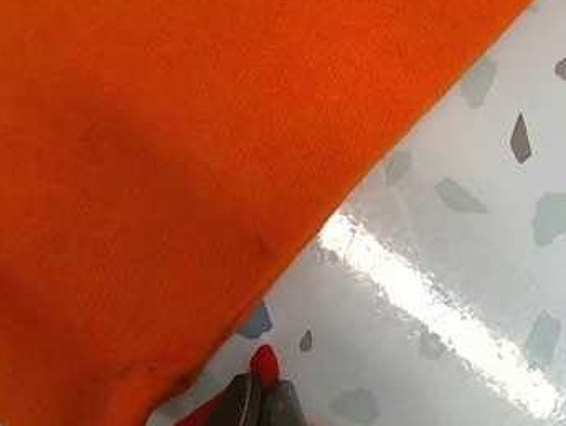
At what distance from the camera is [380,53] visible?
0.12 metres

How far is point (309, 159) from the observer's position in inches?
4.94

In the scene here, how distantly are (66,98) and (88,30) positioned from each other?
0.042 feet

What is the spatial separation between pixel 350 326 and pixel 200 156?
0.182 ft

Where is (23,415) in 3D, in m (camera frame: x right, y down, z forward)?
(-0.048, 0.037, 0.115)

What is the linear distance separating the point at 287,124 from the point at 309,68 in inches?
0.43

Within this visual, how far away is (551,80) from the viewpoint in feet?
0.49

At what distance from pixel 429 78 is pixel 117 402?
87 millimetres

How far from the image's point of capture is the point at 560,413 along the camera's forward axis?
154 mm

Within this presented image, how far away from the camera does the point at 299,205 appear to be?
12.7 cm

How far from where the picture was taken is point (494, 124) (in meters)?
0.15

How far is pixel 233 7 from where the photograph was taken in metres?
0.12

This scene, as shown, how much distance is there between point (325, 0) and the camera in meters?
0.12

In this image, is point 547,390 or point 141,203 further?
point 547,390

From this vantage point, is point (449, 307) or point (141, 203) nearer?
point (141, 203)

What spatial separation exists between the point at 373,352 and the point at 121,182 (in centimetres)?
7.1

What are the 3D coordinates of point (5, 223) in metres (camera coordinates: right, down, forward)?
(-0.051, 0.002, 0.120)

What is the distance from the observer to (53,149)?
0.12m

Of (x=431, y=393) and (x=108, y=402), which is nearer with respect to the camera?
(x=108, y=402)

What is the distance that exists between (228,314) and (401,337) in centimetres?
4.6

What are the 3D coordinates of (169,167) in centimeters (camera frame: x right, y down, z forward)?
(-2.1, -0.8, 12.3)
